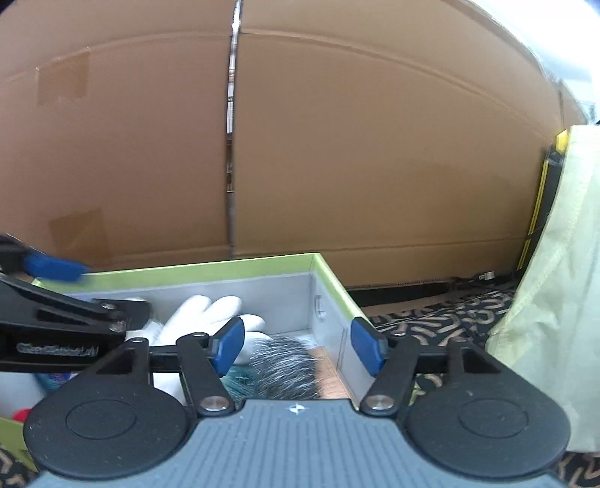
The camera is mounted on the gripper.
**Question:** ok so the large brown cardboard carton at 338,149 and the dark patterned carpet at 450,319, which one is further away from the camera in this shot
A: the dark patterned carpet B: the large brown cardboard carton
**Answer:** A

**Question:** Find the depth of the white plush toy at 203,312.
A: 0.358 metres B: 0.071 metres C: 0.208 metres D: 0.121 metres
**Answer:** C

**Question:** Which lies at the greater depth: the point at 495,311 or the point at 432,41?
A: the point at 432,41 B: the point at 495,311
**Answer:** B

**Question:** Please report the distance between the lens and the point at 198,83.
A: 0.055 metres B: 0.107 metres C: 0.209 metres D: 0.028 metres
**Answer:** C

